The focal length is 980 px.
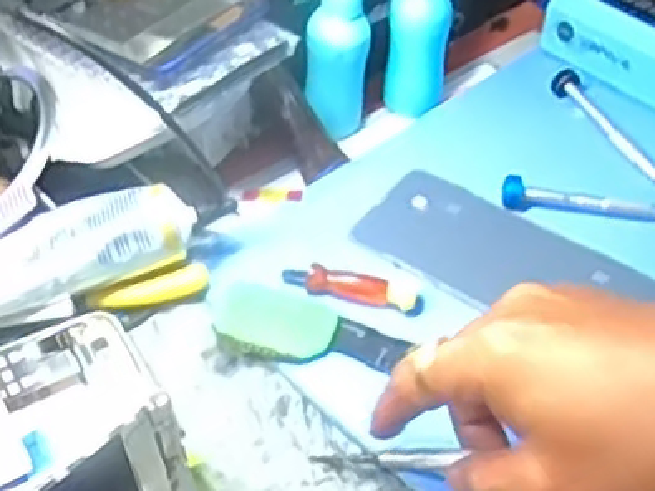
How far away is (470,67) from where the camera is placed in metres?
0.645

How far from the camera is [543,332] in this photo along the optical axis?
0.335m

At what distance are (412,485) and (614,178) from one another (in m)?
0.234

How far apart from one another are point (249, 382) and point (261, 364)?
0.010m

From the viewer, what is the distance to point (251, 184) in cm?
55.1

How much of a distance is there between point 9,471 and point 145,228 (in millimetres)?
126

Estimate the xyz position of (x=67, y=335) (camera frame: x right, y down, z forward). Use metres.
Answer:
(-0.118, 0.041, 0.440)

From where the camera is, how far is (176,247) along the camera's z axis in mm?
457

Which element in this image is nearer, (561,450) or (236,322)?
(561,450)

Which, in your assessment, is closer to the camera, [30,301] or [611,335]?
[611,335]

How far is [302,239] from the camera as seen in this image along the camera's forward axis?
51.2 cm

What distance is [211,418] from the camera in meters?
0.439

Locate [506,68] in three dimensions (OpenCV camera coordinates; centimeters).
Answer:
(11.4, -11.3, 63.6)

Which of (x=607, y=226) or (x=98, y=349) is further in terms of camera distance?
(x=607, y=226)

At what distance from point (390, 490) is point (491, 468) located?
0.073 m

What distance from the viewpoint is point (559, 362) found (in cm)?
32.8

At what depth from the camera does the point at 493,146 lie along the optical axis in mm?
575

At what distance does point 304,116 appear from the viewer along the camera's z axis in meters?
0.551

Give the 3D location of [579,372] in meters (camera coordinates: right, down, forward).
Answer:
(0.081, 0.041, 0.325)

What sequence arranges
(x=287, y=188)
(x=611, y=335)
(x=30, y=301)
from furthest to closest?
(x=287, y=188) > (x=30, y=301) > (x=611, y=335)

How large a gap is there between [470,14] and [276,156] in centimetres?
18.8

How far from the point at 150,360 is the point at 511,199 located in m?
0.212

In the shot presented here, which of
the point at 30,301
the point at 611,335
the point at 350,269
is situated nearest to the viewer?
the point at 611,335
